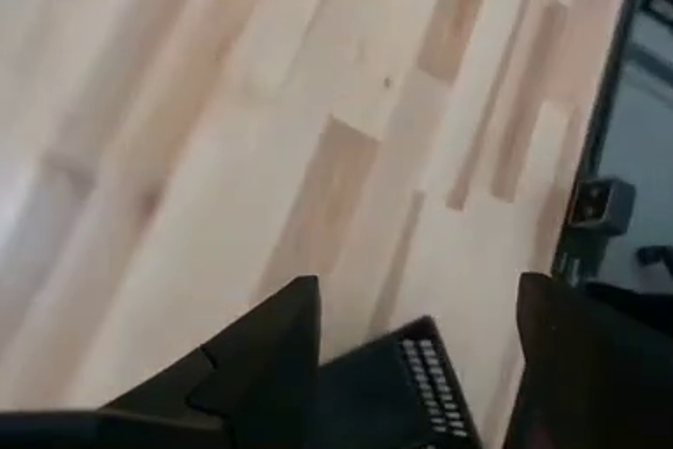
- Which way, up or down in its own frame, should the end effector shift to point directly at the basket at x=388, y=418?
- Down
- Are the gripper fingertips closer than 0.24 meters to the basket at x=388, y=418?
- No
